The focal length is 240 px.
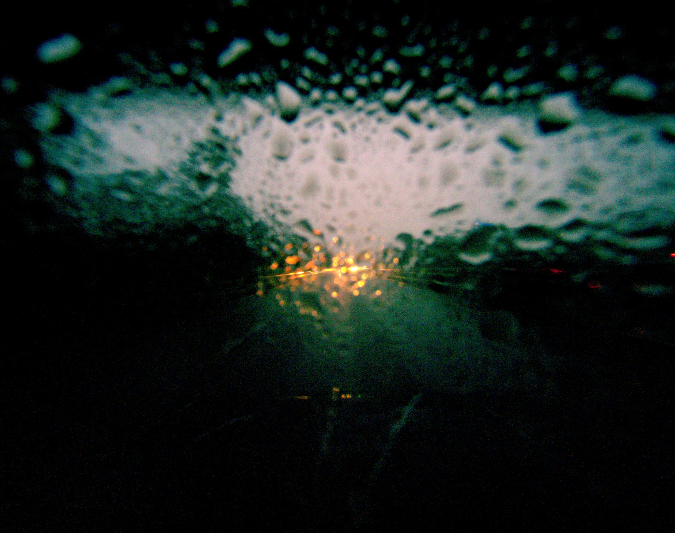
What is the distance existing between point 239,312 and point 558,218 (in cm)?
8583

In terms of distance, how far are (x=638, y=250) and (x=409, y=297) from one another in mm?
114868

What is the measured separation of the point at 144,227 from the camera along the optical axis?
43.6m

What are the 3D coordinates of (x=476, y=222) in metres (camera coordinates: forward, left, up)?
(70.38, -40.06, 12.78)

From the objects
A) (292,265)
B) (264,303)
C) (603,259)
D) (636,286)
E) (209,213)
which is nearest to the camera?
(636,286)

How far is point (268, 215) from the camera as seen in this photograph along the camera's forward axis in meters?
49.5

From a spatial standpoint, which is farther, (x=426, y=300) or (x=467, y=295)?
(x=467, y=295)

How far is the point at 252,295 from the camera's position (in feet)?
54.4

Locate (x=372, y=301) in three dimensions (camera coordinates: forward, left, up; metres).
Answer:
(11.60, -1.66, -1.68)

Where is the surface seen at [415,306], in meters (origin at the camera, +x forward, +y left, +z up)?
(9.84, -3.17, -1.62)

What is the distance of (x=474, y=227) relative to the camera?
7092 centimetres

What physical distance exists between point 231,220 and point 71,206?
133ft

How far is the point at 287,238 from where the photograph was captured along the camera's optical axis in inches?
1991

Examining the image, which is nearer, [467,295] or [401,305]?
[401,305]

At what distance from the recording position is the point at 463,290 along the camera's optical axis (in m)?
12.9

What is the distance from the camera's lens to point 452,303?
10.3 metres

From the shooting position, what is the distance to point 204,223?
81.9ft

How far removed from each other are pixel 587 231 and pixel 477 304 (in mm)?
84006

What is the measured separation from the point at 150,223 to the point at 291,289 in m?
47.4

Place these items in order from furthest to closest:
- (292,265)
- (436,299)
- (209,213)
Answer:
(292,265) > (209,213) > (436,299)

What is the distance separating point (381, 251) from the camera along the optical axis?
12.2ft

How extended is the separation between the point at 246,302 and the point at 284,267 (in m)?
37.9

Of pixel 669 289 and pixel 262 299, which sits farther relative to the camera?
pixel 262 299
